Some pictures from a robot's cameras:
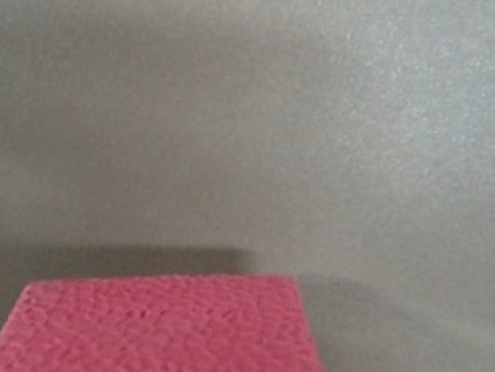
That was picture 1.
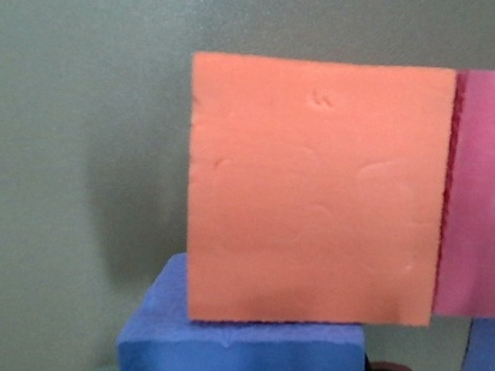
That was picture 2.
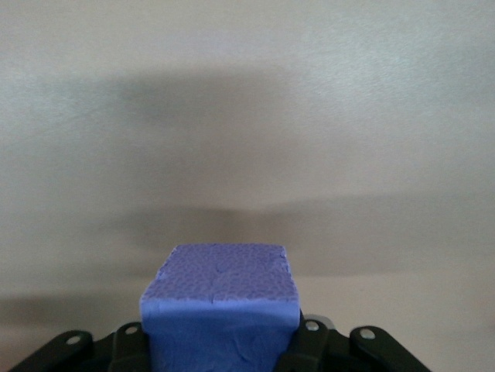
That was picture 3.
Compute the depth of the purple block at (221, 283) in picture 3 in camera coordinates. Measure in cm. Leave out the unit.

11.6

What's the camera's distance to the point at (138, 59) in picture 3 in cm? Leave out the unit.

19.3

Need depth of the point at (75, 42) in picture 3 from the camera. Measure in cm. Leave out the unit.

19.2

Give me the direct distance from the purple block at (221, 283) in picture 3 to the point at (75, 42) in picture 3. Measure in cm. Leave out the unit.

18.3

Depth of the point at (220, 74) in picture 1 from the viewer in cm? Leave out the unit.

18.5

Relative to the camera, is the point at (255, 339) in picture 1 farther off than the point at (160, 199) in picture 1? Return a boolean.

False

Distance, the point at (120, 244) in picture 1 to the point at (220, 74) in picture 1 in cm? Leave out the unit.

5.0

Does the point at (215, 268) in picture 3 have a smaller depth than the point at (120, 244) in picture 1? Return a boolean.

True

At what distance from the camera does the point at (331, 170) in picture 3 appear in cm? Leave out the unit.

20.9

